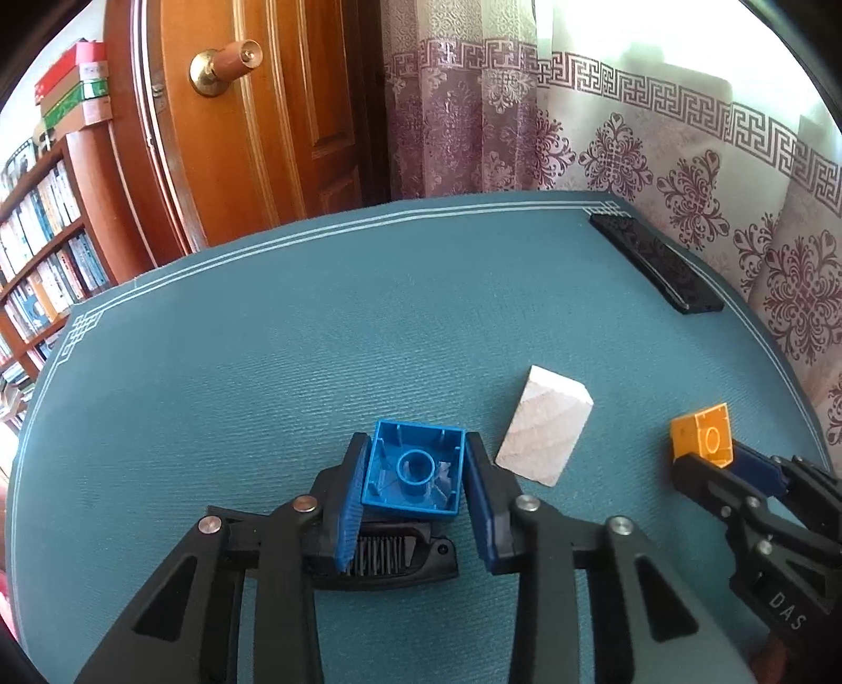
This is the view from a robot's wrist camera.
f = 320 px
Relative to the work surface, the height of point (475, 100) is 4.4in.
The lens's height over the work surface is 5.2in.
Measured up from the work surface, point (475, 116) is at 3.4in.
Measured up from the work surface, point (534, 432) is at 0.7in.
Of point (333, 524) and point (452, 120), point (333, 524) is lower.
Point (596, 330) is 0.0in above the work surface.
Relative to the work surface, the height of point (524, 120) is 3.6in.
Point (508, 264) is 0.0in above the work surface.
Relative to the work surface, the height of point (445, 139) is 1.9in.
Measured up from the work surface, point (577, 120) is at 4.3in.
